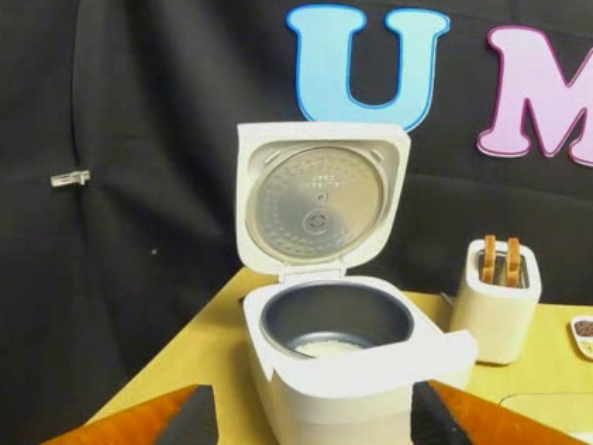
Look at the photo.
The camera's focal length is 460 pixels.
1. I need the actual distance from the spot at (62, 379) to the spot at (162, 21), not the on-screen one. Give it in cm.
That's roughly 102.9 centimetres.
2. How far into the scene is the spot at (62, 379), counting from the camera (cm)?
Around 100.5 centimetres.
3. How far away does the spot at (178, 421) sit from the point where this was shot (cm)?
Its depth is about 12.0 centimetres.
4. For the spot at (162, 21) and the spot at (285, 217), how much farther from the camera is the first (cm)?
23.0 centimetres behind.
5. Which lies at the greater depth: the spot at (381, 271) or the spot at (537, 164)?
The spot at (381, 271), by depth.
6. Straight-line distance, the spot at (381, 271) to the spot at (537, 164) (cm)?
44.3 centimetres or so.
